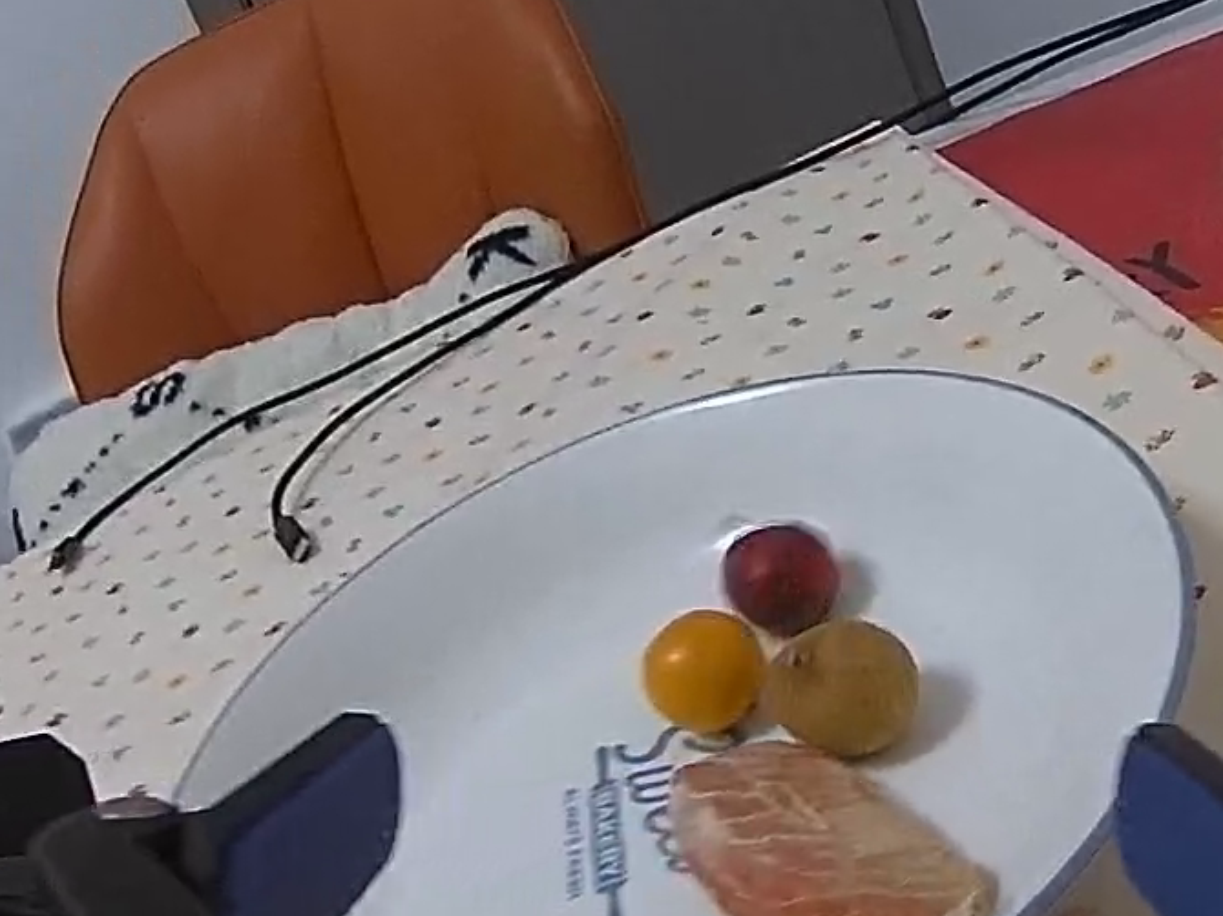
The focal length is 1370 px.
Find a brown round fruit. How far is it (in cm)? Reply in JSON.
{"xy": [846, 690], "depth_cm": 24.4}
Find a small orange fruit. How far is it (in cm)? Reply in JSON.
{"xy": [705, 668], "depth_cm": 26.8}
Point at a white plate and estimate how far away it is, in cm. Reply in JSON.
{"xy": [1006, 522], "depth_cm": 27.1}
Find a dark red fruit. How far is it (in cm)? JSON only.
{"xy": [782, 577], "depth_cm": 29.0}
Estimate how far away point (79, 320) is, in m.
0.931
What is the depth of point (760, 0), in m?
1.789
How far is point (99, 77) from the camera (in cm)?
158.0
